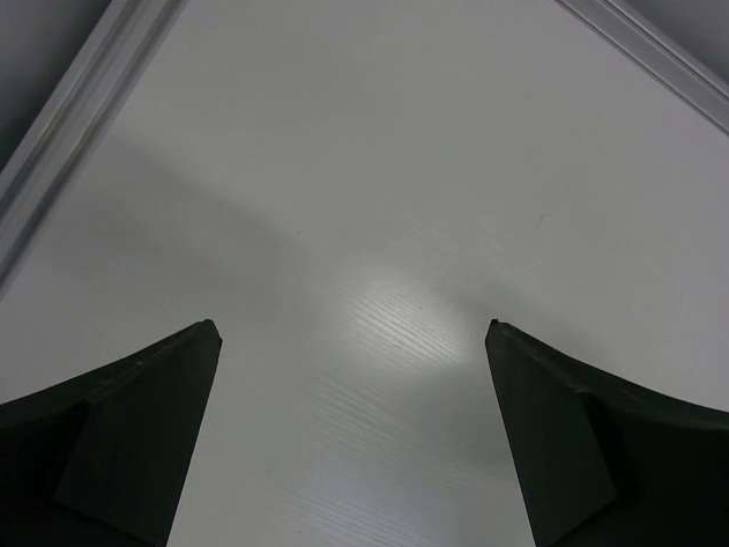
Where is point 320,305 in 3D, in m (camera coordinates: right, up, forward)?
(-0.035, -0.026, 0.364)

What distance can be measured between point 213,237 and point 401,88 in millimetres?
194

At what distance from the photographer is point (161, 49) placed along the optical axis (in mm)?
340

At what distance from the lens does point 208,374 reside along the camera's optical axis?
144mm

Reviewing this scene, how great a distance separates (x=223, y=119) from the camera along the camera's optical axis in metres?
0.35

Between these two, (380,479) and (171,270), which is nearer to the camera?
(171,270)

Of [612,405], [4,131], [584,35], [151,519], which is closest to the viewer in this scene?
[612,405]

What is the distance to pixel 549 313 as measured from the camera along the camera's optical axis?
40.0cm

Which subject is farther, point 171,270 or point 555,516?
point 171,270

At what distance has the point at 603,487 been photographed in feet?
0.25

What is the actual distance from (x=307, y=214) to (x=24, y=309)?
21.5 cm

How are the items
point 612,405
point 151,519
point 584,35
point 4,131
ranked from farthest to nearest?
point 584,35 > point 4,131 > point 151,519 > point 612,405

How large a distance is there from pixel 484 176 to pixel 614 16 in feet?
0.65

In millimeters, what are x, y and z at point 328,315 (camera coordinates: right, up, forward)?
(-29, -33, 365)

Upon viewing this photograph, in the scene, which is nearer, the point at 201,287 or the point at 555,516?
the point at 555,516

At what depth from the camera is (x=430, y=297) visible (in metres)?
0.38

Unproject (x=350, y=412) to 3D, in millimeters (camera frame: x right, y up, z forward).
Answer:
(-11, -113, 369)

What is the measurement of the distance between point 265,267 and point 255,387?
0.10 m

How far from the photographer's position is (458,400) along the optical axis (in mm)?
386

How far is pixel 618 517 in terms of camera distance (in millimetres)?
72

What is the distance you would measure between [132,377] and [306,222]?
0.27 meters

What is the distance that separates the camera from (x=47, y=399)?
0.279 ft

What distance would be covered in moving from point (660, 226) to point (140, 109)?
0.46 metres
